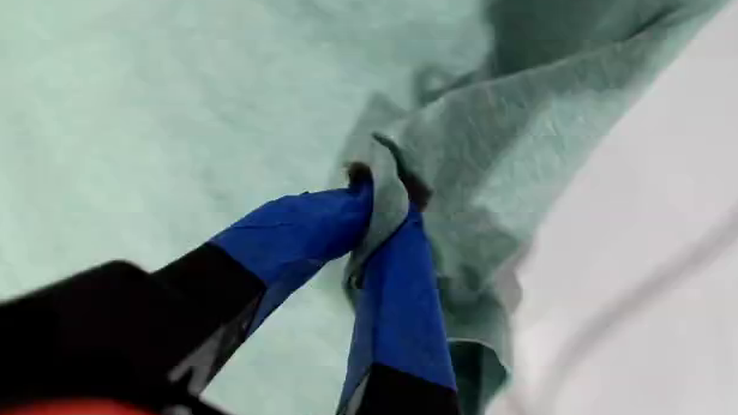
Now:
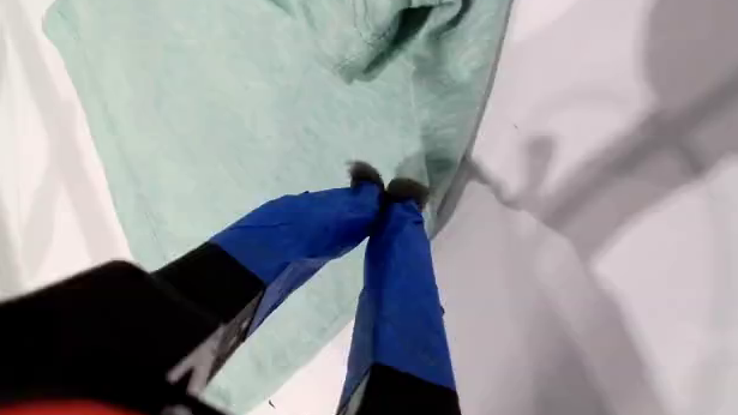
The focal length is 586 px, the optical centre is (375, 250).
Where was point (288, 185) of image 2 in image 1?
[268, 370]
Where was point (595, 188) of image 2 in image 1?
out of view
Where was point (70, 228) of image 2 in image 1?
out of view
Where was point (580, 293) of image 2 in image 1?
out of view
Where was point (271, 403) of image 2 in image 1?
out of view
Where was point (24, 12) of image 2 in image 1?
out of view
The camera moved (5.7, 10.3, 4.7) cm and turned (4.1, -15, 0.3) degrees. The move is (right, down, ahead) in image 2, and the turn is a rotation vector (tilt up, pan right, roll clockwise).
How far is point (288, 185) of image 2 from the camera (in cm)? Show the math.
In image 1: (268, 370)
Lens distortion: small
Without the rotation = (268, 370) rotated by (-4.1, 15, -0.3) degrees = (423, 413)
Shift in y = 413 - 185 = 228 px
Pixels from centre = 413 - 250 = 163 px
Depth = (focal length × move down - pixels from centre × move ahead) / shift = (586 × 10.3 - 163 × 4.7) / 228 = (6035.8 - 766.1) / 228 = 5269.7 / 228 = 23.1 cm
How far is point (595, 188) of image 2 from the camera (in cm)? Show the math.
In image 1: out of view, so can't triangulate
Estimated depth ≈ 16.1 cm
